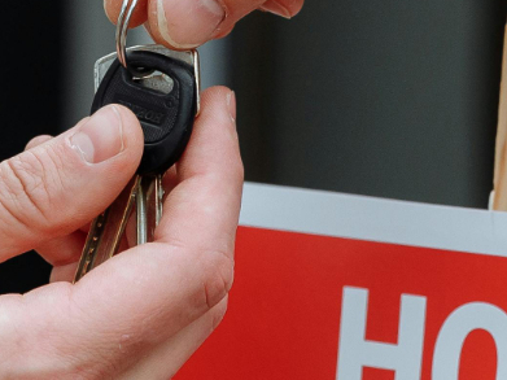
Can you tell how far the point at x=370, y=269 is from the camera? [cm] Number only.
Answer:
80.9
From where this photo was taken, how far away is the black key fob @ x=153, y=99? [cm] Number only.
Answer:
73.7
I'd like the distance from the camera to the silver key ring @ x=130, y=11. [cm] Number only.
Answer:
74.5
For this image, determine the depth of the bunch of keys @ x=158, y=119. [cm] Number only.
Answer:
73.4
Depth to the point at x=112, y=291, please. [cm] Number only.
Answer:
69.7
